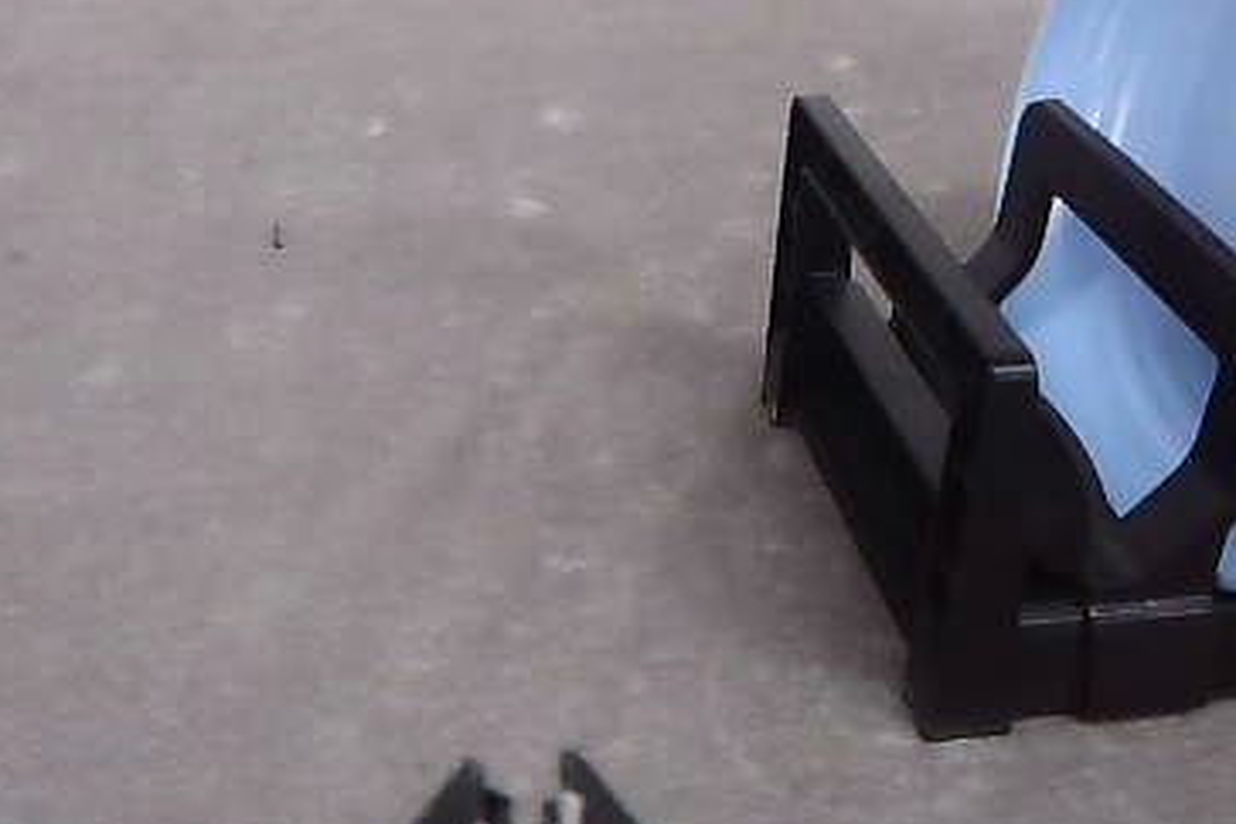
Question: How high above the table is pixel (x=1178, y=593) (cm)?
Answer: 2.3 cm

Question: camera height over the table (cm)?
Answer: 20.5 cm

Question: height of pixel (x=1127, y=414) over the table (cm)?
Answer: 2.0 cm

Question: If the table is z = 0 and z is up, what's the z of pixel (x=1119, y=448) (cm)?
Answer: 1.8 cm

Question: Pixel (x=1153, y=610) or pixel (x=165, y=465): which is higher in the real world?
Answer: pixel (x=1153, y=610)

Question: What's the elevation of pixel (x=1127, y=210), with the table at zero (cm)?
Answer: 7.2 cm

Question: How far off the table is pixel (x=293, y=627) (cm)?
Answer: 0.0 cm

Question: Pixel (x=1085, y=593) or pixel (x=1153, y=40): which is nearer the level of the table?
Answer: pixel (x=1085, y=593)

